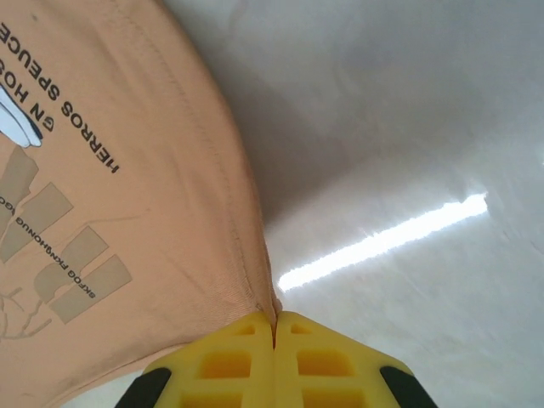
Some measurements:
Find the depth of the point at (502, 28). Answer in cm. about 8.8 cm
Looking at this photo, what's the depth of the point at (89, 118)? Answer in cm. about 14.2 cm
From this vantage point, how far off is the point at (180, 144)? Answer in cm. about 13.4 cm
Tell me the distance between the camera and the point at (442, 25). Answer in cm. about 9.2 cm
